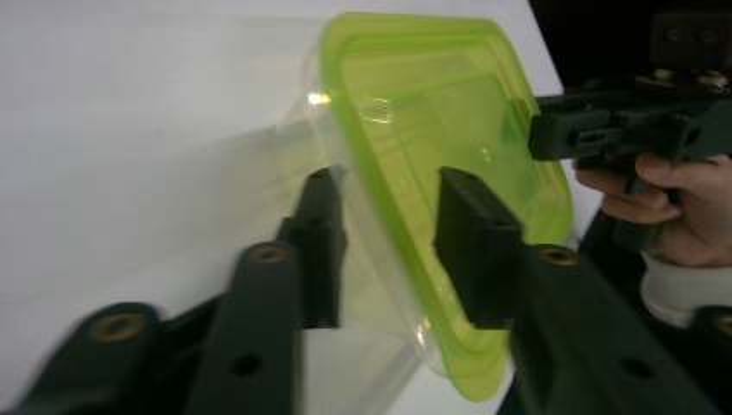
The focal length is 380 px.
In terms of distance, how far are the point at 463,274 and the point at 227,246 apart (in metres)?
0.070

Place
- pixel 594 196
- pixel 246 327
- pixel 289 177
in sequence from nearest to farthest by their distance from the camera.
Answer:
1. pixel 246 327
2. pixel 289 177
3. pixel 594 196

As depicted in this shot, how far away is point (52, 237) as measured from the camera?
0.085 m

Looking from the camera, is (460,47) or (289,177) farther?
(460,47)

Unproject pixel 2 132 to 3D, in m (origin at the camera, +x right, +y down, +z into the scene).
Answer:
(-0.082, -0.017, 0.084)

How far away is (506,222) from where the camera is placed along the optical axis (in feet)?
0.259

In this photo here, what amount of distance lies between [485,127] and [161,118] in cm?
13.4

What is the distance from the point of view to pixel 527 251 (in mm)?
76

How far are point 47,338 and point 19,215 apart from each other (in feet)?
0.091

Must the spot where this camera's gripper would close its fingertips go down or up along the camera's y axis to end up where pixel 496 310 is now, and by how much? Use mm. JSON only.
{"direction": "down", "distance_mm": 27}

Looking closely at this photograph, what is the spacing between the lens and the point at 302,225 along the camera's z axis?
79mm

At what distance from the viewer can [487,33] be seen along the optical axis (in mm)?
180

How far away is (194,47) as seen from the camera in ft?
0.405

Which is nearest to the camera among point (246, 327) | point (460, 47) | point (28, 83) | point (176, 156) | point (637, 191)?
point (246, 327)

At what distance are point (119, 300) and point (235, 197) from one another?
0.141 ft

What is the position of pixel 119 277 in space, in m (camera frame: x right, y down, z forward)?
(-0.061, 0.017, 0.093)

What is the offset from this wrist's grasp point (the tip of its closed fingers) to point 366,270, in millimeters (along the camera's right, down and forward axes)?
(-4, 30, 45)

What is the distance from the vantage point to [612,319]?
5.9 centimetres

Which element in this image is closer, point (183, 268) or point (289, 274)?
point (289, 274)

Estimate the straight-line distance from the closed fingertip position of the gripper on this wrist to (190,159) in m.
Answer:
0.059

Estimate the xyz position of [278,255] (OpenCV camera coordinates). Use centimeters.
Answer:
(-1.7, 0.9, 7.4)

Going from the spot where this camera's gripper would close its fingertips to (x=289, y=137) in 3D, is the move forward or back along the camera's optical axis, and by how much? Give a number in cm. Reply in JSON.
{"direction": "forward", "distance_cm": 3.5}

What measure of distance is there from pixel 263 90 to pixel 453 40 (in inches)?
3.30

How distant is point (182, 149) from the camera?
112 millimetres

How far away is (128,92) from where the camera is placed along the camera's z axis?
105 millimetres

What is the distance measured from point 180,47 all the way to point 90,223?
0.063 m
